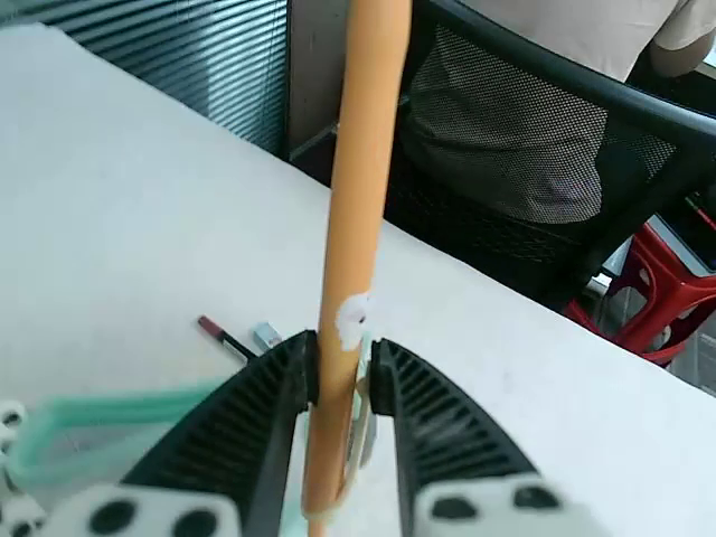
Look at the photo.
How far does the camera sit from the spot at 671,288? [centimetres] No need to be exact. ~108 cm.
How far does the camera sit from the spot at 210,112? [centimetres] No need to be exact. ~114 cm.
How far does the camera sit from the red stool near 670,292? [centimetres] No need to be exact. ~109 cm.
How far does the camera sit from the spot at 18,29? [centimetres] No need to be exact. ~68 cm.
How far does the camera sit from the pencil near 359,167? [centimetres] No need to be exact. ~11 cm.
